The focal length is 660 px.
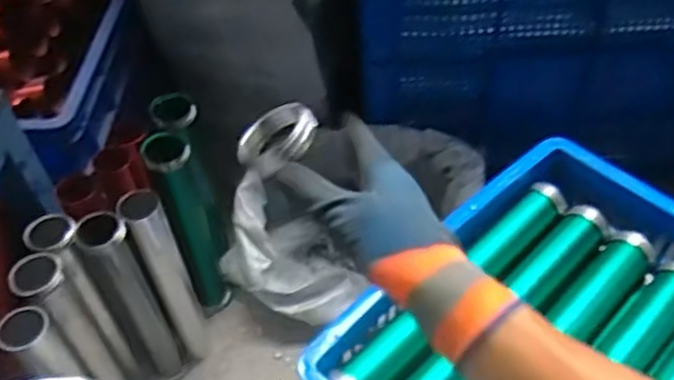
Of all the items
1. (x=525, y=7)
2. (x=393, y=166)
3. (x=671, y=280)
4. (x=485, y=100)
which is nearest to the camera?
(x=393, y=166)

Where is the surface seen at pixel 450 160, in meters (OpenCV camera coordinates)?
(0.188, -0.048, 1.092)

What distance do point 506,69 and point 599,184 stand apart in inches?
14.23

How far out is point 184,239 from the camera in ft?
3.233

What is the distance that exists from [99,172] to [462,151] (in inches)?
21.67

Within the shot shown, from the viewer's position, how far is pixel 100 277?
2.803 ft

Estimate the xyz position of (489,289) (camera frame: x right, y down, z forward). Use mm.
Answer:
(90, 58, 386)

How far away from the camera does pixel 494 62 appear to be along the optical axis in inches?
42.76

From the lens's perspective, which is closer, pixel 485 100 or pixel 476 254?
pixel 476 254

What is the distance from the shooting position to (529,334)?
1.209ft

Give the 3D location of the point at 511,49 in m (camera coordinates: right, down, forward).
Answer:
(0.283, -0.226, 1.076)

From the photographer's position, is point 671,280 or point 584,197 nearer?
point 671,280

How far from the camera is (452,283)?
0.383 m

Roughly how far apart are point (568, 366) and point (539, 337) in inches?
0.85

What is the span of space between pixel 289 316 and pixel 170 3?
53.2 cm

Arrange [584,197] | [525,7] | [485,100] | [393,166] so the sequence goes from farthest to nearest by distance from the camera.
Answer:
[485,100] → [525,7] → [584,197] → [393,166]

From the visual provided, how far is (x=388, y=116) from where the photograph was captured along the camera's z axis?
1.159 meters

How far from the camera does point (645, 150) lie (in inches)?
47.81

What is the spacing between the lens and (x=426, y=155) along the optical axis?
116.0cm

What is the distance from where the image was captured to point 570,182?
0.814 meters

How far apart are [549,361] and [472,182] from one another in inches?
28.43

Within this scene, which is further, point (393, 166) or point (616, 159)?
point (616, 159)

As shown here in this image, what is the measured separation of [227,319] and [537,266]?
553mm
